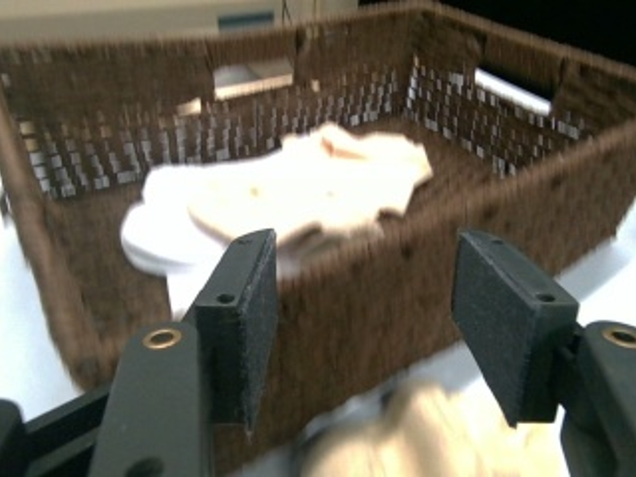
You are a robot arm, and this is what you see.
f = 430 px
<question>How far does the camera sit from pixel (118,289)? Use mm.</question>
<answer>273 millimetres</answer>
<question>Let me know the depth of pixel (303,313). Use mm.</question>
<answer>154 millimetres</answer>
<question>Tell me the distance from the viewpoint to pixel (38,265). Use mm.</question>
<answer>135 millimetres</answer>
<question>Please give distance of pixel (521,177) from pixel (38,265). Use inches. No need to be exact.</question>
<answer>8 inches</answer>
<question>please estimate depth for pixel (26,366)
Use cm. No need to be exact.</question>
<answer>24 centimetres</answer>
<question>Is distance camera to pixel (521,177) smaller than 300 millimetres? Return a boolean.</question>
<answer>True</answer>
